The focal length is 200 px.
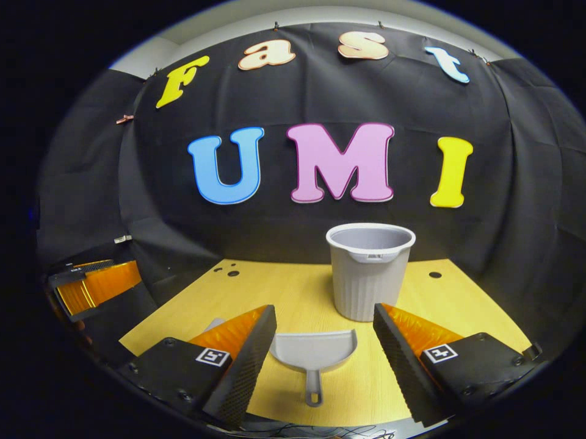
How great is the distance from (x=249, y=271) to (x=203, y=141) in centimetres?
60.2

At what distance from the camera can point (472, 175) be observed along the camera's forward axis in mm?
427

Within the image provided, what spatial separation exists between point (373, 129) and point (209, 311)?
0.775 m

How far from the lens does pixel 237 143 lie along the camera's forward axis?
2.064ft

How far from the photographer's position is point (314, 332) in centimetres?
35.3

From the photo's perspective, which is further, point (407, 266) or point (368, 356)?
point (407, 266)

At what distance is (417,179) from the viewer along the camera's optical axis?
1.663 feet

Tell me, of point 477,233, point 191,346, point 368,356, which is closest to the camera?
point 191,346

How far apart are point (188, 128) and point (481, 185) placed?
116.6 centimetres

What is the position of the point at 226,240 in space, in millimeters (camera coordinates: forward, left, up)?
(784, 281, -98)

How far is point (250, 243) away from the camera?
75.9cm

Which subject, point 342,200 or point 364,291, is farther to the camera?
point 342,200

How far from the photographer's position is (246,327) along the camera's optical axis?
10.4 cm

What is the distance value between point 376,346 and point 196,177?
83.9 centimetres

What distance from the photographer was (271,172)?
2.093ft

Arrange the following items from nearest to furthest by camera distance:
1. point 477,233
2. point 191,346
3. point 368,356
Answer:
point 191,346, point 368,356, point 477,233

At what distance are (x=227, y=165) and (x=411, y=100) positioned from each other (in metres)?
0.694

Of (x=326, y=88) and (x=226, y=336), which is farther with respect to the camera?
(x=326, y=88)

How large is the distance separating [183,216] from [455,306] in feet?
3.461

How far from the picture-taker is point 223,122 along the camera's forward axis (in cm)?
61.9

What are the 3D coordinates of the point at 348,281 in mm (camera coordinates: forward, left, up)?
(350, -105, -137)

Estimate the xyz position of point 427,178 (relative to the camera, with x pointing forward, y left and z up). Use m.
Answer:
(0.495, -0.418, 0.154)

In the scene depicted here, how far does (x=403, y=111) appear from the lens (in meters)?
0.454
